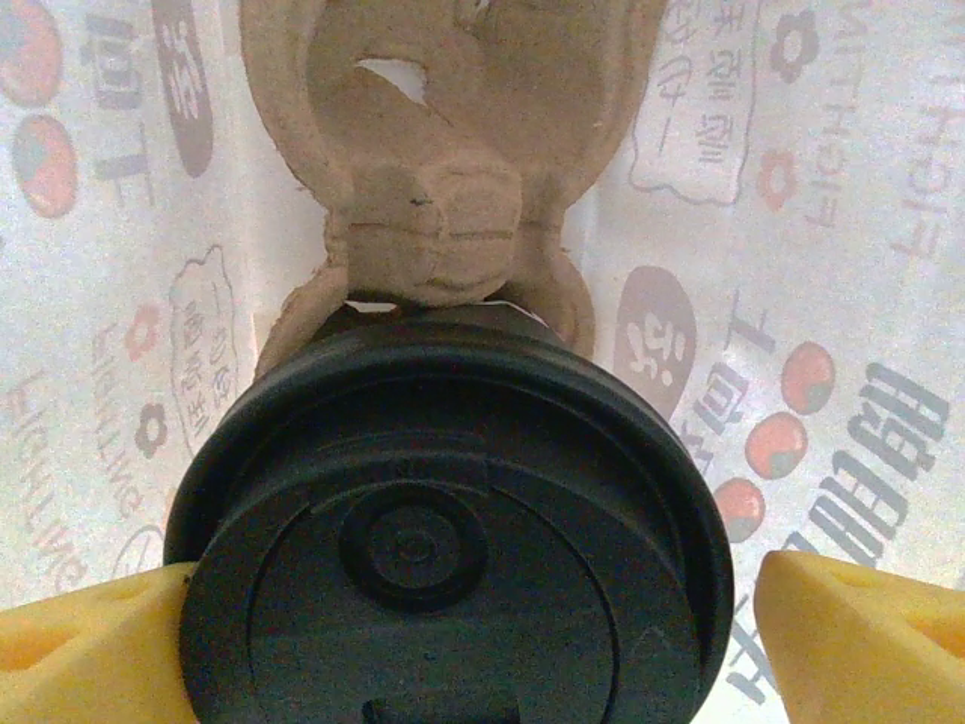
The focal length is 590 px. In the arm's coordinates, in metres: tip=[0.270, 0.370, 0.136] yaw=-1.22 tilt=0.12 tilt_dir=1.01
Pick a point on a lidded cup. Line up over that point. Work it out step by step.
Lidded cup: at (453, 528)
Going straight down, the gripper lands at: (491, 585)
Error right in the picture ≈ -0.004 m
Error up in the picture ≈ 0.018 m
Picture right, in the arm's axes = (cos(yaw), sin(yaw)) = (cos(-1.22), sin(-1.22)) = (0.344, -0.939)
Picture up, in the arm's axes = (-sin(yaw), cos(yaw)) = (0.939, 0.344)
Move = error right × picture right + error up × picture up = -0.004 × (0.344, -0.939) + 0.018 × (0.939, 0.344) = (0.016, 0.010) m
Target = tip + move = (0.270, 0.370) + (0.016, 0.010) = (0.286, 0.380) m
Distance to move = √(0.016² + 0.010²) = 0.019 m
Lined up to begin with (within 0.02 m)? 0.019 < 0.02, so yes
